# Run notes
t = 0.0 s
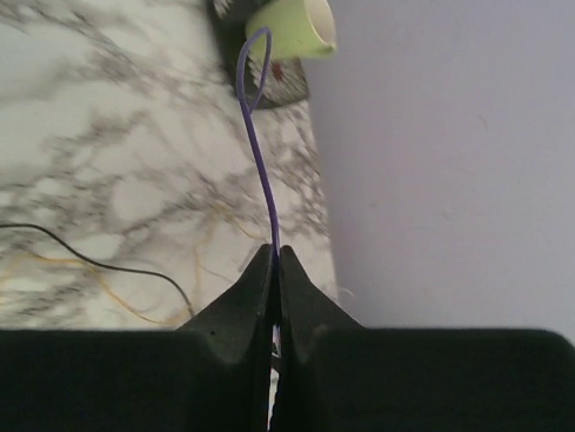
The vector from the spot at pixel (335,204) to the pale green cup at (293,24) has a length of 0.36 metres.
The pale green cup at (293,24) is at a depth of 0.58 metres.
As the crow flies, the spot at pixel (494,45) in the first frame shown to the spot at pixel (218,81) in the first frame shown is 0.44 metres.
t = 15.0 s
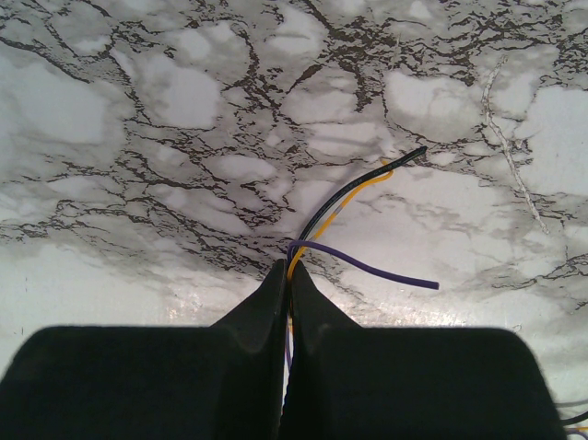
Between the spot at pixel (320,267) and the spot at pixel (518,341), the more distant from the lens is the spot at pixel (320,267).
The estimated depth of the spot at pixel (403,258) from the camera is 0.15 metres.
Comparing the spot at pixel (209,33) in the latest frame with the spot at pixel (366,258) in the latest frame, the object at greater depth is the spot at pixel (366,258) in the latest frame.
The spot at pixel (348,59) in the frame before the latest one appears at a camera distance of 0.82 metres.
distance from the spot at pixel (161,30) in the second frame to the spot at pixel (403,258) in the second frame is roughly 0.13 metres
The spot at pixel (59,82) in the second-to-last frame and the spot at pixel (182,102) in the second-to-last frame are 0.15 metres apart.
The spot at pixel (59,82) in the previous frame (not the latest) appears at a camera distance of 0.39 metres.
